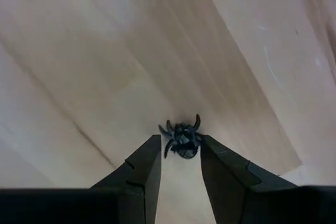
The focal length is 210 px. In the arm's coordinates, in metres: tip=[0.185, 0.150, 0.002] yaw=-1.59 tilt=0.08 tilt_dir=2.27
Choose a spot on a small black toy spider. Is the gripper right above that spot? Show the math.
Small black toy spider: pixel (181, 139)
Where the gripper would land: (185, 141)
Error right in the picture ≈ -0.003 m
Error up in the picture ≈ 0.001 m
Picture right, in the arm's axes = (cos(yaw), sin(yaw)) = (cos(-1.59), sin(-1.59)) = (-0.019, -1.000)
Picture up, in the arm's axes = (-sin(yaw), cos(yaw)) = (1.000, -0.019)
Move = error right × picture right + error up × picture up = -0.003 × (-0.019, -1.000) + 0.001 × (1.000, -0.019) = (0.001, 0.003) m
New position = tip + move = (0.185, 0.150) + (0.001, 0.003) = (0.186, 0.153) m
Length of the move = √(0.001² + 0.003²) = 0.003 m
Lined up (within 0.02 m)? 0.003 < 0.02, so yes
